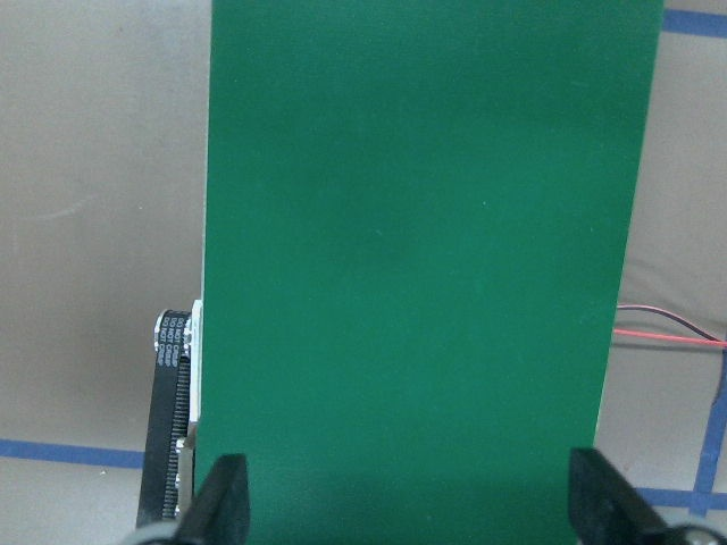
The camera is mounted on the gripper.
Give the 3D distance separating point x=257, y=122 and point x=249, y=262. approx. 0.048 metres
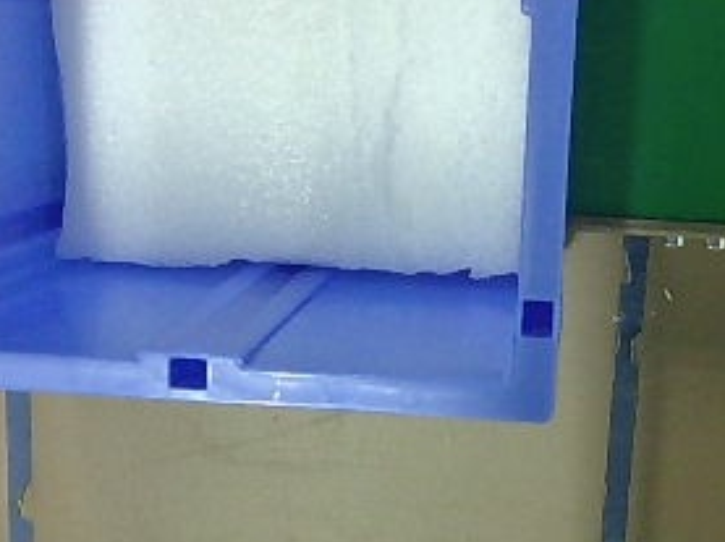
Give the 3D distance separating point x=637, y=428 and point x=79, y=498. approx. 0.226 metres
